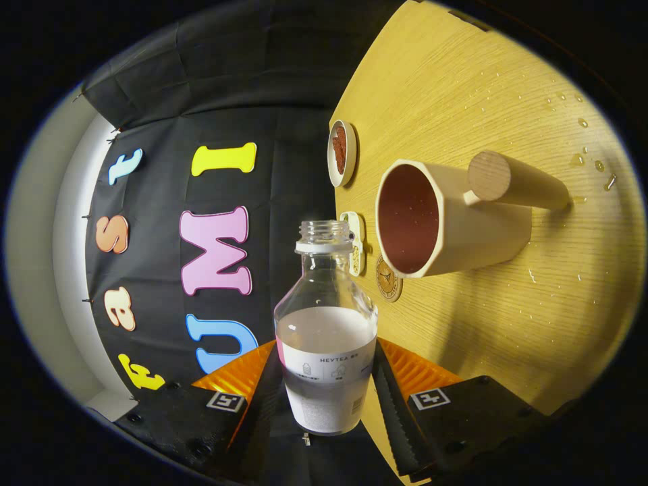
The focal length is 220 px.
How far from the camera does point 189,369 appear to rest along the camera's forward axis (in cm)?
66.8

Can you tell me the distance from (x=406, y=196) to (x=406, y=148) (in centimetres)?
20.5

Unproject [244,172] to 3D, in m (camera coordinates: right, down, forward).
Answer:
(-0.310, -0.318, 0.786)

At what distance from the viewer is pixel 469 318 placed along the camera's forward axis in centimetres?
16.3

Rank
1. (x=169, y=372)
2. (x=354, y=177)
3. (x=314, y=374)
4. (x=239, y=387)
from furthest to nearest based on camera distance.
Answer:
(x=169, y=372) > (x=354, y=177) > (x=314, y=374) > (x=239, y=387)

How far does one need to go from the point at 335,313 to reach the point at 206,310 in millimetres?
794

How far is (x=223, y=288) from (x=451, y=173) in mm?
801

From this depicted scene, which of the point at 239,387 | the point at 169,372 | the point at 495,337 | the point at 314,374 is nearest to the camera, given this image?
the point at 239,387

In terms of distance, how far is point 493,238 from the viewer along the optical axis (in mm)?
89

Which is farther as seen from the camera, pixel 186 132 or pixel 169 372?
pixel 186 132

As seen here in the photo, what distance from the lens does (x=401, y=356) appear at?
0.359 ft

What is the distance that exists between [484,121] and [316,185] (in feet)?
2.344

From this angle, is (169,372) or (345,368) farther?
(169,372)

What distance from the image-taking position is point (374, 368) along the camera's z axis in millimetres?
111

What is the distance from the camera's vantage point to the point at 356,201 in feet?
1.712

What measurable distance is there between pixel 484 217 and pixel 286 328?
118 millimetres

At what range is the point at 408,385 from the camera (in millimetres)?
77

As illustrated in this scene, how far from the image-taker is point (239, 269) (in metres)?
0.743

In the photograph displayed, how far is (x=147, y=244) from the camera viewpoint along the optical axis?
713 mm

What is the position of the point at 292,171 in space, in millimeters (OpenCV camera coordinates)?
(-122, -319, 809)

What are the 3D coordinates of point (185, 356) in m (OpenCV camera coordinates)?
(-0.589, 0.534, 0.676)

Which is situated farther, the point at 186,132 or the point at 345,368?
the point at 186,132

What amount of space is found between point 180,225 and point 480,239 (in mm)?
910
